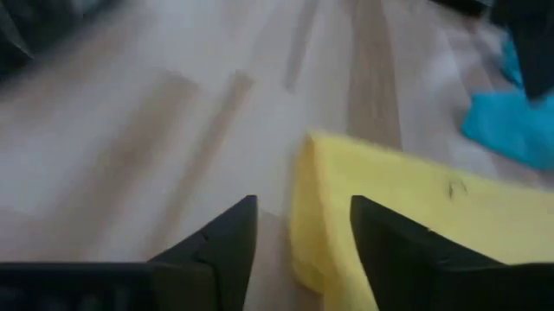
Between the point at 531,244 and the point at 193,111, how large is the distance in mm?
222

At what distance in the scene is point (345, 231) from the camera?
0.132 meters

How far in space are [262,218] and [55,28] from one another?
167 mm

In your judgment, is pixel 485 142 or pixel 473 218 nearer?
pixel 473 218

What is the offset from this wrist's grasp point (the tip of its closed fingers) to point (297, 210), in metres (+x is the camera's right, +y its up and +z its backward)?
(-0.001, -0.009, -0.035)

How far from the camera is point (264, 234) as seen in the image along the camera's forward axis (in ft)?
0.437

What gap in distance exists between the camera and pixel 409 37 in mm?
326

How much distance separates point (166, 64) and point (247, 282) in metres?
0.151

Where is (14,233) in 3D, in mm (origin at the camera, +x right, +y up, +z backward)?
(-99, -29, -104)

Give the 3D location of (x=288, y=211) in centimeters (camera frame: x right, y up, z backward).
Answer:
(0.5, -2.8, -14.4)

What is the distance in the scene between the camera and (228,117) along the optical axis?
0.559ft

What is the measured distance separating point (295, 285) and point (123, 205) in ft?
0.273

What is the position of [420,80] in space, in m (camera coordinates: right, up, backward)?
(0.138, 0.074, -0.271)

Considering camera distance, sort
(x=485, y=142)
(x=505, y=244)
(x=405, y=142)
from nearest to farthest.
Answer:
(x=505, y=244), (x=405, y=142), (x=485, y=142)

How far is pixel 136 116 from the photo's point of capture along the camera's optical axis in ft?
0.496

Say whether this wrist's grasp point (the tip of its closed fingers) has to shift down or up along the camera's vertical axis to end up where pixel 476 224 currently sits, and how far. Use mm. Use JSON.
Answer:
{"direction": "down", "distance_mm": 21}

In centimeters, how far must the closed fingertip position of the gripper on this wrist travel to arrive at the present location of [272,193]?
4.1

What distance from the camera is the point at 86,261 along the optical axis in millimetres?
106

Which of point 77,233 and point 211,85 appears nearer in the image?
point 77,233

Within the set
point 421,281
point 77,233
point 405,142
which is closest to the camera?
point 421,281

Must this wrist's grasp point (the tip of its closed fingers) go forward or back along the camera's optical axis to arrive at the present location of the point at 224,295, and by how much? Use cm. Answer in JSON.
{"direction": "back", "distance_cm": 4.6}

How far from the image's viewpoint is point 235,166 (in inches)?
5.93

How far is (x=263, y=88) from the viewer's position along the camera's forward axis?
19.5 centimetres

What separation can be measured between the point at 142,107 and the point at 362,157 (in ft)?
0.415

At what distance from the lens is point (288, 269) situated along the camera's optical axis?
0.127 m

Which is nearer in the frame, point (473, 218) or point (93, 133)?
point (93, 133)

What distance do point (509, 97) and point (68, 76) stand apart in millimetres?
325
